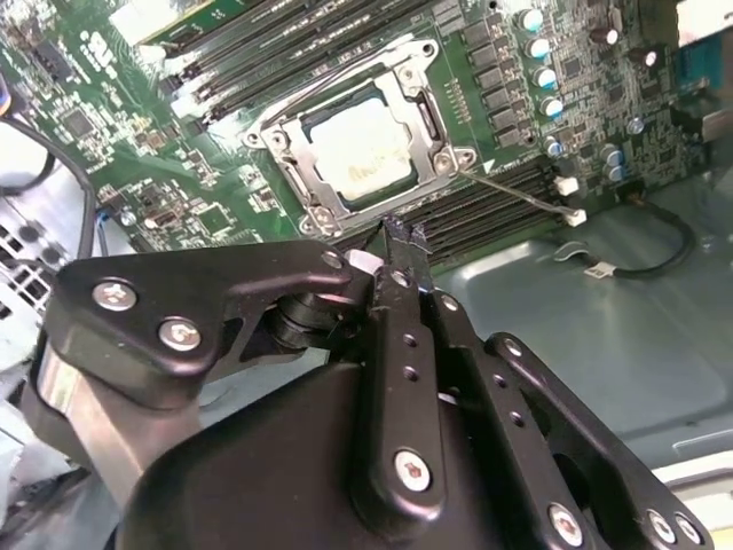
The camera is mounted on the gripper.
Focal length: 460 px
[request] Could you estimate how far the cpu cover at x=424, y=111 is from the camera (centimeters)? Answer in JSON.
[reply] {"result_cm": 21.6}
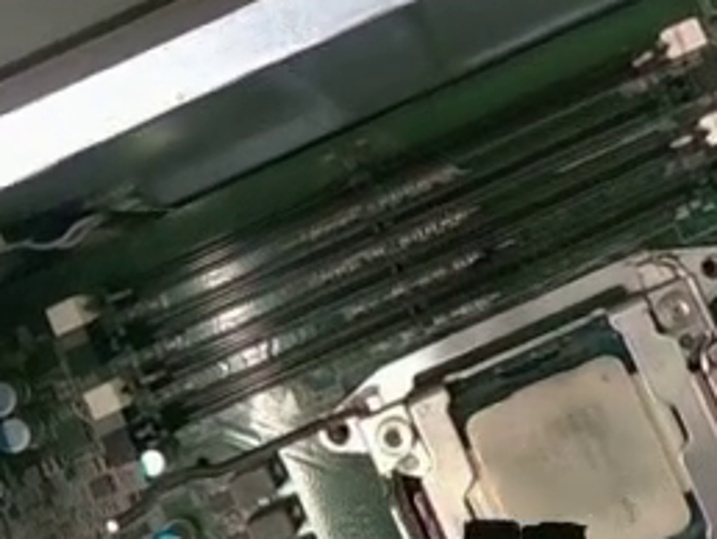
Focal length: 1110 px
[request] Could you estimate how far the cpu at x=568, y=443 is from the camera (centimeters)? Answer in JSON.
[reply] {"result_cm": 24.6}
